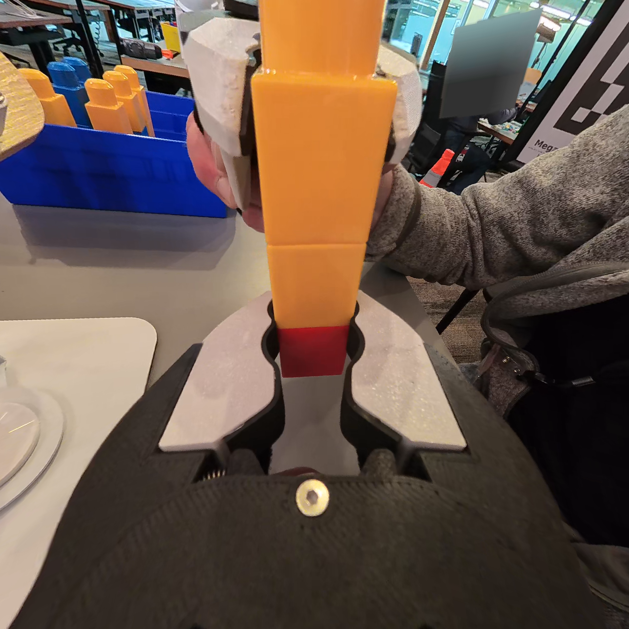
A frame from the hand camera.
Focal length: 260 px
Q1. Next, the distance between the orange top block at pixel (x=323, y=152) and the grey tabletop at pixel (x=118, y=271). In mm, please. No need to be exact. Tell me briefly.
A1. Close to 320 mm.

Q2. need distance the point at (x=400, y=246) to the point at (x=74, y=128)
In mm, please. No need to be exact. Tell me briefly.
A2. Around 378 mm.

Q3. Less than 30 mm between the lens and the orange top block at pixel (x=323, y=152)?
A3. no

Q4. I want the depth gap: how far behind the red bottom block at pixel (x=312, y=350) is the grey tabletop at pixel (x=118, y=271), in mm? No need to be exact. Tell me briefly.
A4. By about 177 mm.

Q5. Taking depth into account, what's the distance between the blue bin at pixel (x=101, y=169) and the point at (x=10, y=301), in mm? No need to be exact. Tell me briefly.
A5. roughly 182 mm

